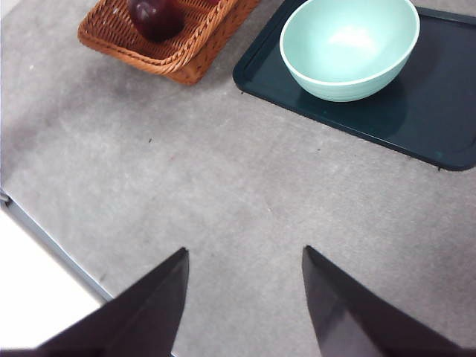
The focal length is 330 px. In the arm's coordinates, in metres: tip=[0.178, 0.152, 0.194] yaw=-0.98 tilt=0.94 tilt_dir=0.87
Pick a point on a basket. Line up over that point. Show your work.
Basket: pixel (185, 52)
Going straight down, the gripper lands at: (319, 318)
Offset right in the image ≈ -0.100 m
Offset up in the image ≈ 0.250 m
Image right, in the arm's axes = (cos(yaw), sin(yaw)) = (cos(-0.98), sin(-0.98)) = (0.557, -0.830)
Image up, in the arm's axes = (-sin(yaw), cos(yaw)) = (0.830, 0.557)
Move = offset right · image right + offset up · image up = -0.100 · (0.557, -0.830) + 0.250 · (0.830, 0.557) = (0.152, 0.222) m
Goal = tip + move = (0.178, 0.152) + (0.152, 0.222) = (0.330, 0.374) m
Length of the move = √(0.152² + 0.222²) = 0.269 m
Already lined up (within 0.02 m)? 0.269 ≥ 0.02, so no
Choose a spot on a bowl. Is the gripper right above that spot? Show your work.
Bowl: pixel (348, 44)
Going straight down, the gripper lands at: (319, 318)
Offset right in the image ≈ 0.061 m
Offset up in the image ≈ 0.266 m
Image right, in the arm's axes = (cos(yaw), sin(yaw)) = (cos(-0.98), sin(-0.98)) = (0.557, -0.830)
Image up, in the arm's axes = (-sin(yaw), cos(yaw)) = (0.830, 0.557)
Move = offset right · image right + offset up · image up = 0.061 · (0.557, -0.830) + 0.266 · (0.830, 0.557) = (0.255, 0.098) m
Goal = tip + move = (0.178, 0.152) + (0.255, 0.098) = (0.433, 0.250) m
Length of the move = √(0.255² + 0.098²) = 0.273 m
Lined up (within 0.02 m)? 0.273 ≥ 0.02, so no
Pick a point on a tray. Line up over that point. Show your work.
Tray: pixel (439, 141)
Going straight down, the gripper lands at: (319, 318)
Offset right in the image ≈ 0.118 m
Offset up in the image ≈ 0.139 m
Image right, in the arm's axes = (cos(yaw), sin(yaw)) = (cos(-0.98), sin(-0.98)) = (0.557, -0.830)
Image up, in the arm's axes = (-sin(yaw), cos(yaw)) = (0.830, 0.557)
Move = offset right · image right + offset up · image up = 0.118 · (0.557, -0.830) + 0.139 · (0.830, 0.557) = (0.181, -0.021) m
Goal = tip + move = (0.178, 0.152) + (0.181, -0.021) = (0.359, 0.131) m
Length of the move = √(0.181² + (-0.021)²) = 0.182 m
Already lined up (within 0.02 m)? 0.182 ≥ 0.02, so no
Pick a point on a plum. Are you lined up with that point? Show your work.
Plum: pixel (155, 18)
Going straight down, the gripper lands at: (319, 318)
Offset right in the image ≈ -0.154 m
Offset up in the image ≈ 0.341 m
Image right, in the arm's axes = (cos(yaw), sin(yaw)) = (cos(-0.98), sin(-0.98)) = (0.557, -0.830)
Image up, in the arm's axes = (-sin(yaw), cos(yaw)) = (0.830, 0.557)
Move = offset right · image right + offset up · image up = -0.154 · (0.557, -0.830) + 0.341 · (0.830, 0.557) = (0.197, 0.318) m
Goal = tip + move = (0.178, 0.152) + (0.197, 0.318) = (0.375, 0.470) m
Length of the move = √(0.197² + 0.318²) = 0.374 m
Lined up (within 0.02 m)? 0.374 ≥ 0.02, so no
